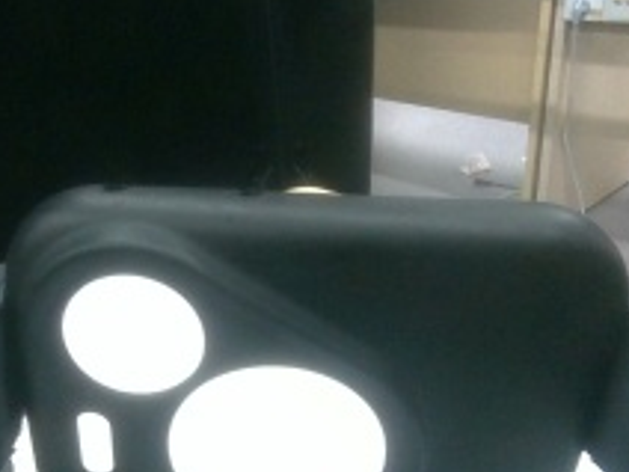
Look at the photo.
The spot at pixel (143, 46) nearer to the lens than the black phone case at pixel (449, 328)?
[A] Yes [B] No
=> B
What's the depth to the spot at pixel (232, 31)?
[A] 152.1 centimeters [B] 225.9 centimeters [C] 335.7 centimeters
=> A
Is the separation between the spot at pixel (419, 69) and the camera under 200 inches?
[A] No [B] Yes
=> B
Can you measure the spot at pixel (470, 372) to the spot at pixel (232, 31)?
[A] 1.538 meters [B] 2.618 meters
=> A
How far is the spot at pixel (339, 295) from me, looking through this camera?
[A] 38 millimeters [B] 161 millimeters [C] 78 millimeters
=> C
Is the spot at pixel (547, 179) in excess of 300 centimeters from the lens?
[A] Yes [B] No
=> B
